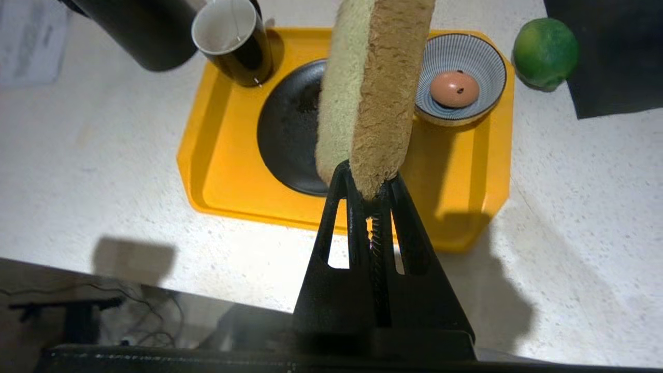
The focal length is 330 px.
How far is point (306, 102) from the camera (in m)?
0.48
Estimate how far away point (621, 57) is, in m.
0.43
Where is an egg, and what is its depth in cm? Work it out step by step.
Pixel: (454, 86)
Opposite edges: (430, 89), (479, 89)
Span in the image = 479 - 430 = 49 px
Real span ≈ 5.8 cm
Depth = focal length * real span / span in the image = 330 * 5.8 / 49 = 39.1 cm
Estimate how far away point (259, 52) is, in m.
0.45
